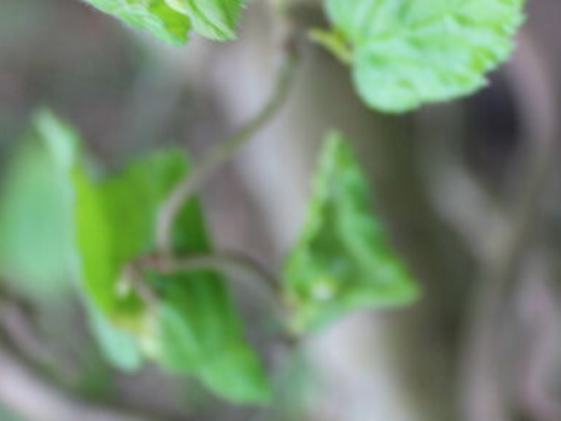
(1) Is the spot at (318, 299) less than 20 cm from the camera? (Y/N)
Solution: N
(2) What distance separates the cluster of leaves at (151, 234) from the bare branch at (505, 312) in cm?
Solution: 13.4 cm
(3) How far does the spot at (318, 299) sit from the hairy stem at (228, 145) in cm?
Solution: 3.2 cm
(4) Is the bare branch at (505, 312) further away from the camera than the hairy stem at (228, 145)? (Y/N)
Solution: Y
